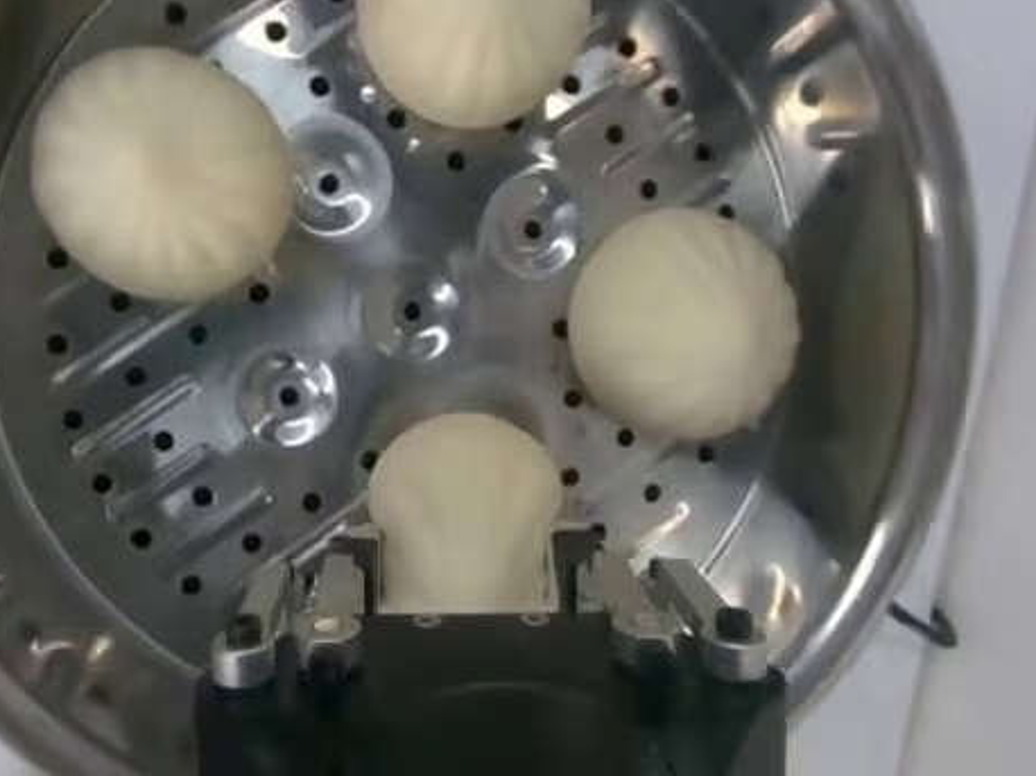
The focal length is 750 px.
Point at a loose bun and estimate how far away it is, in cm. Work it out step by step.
Location: (161, 173)
Edges: (98, 275), (226, 73)
Span in pixels = sqrt((226 - 98)^2 + (275 - 73)^2) = 239 px
True span: about 7.0 cm
Distance = focal length * true span / span in pixels = 750 * 7.0 / 239 = 22.0 cm
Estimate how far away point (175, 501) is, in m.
0.251
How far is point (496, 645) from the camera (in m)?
0.154
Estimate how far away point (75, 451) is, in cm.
24.6
